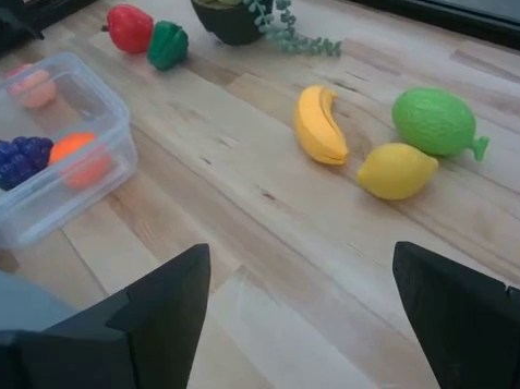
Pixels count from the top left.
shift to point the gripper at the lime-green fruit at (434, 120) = Right: 4.7 inches, then up: 0.5 inches
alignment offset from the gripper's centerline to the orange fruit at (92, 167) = Left: 6.2 inches, then down: 1.0 inches
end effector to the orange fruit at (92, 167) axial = 7.3 inches
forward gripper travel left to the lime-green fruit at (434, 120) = 7.3 inches
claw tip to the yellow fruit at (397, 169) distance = 7.0 inches
